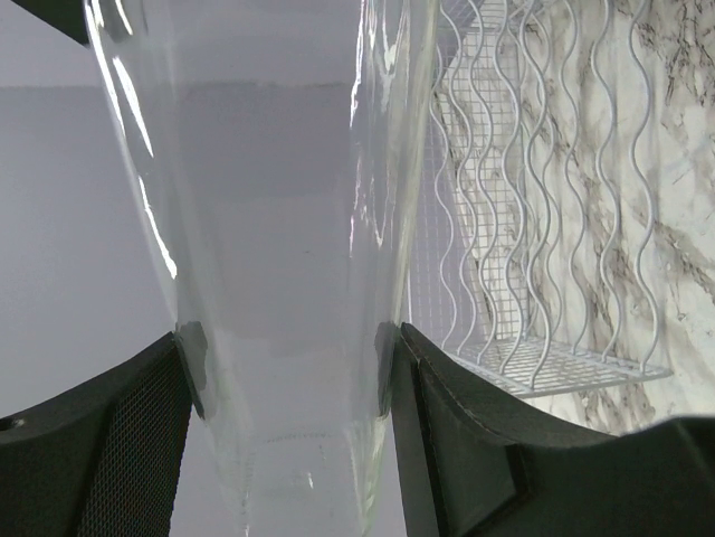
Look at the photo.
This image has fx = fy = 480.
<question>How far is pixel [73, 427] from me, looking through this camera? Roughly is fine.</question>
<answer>7 cm</answer>
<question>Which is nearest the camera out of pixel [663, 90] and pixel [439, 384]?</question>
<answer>pixel [439, 384]</answer>
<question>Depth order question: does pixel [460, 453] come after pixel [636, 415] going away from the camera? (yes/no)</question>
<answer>no</answer>
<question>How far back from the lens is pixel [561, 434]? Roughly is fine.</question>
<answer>7 cm</answer>
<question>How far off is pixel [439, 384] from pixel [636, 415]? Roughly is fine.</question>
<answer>44 cm</answer>
